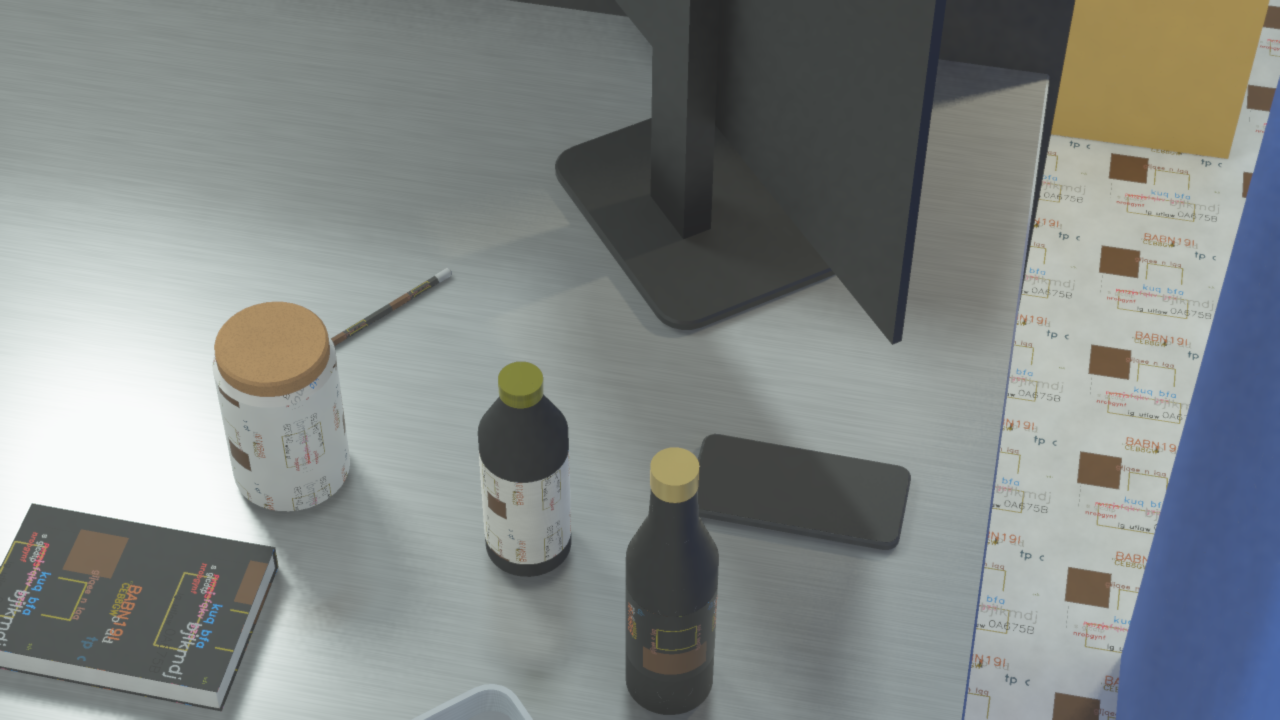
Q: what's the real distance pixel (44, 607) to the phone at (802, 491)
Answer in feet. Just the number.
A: 1.8
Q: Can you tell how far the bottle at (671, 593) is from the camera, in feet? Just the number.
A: 5.0
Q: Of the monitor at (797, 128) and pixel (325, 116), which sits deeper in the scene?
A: pixel (325, 116)
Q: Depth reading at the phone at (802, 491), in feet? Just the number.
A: 5.7
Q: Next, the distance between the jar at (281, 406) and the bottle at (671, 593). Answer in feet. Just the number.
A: 1.0
